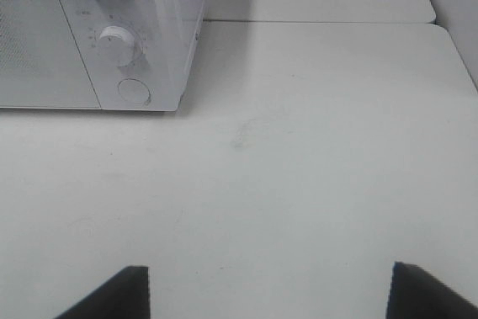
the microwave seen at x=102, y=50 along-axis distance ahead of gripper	35.8cm.
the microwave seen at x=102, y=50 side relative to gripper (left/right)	Left.
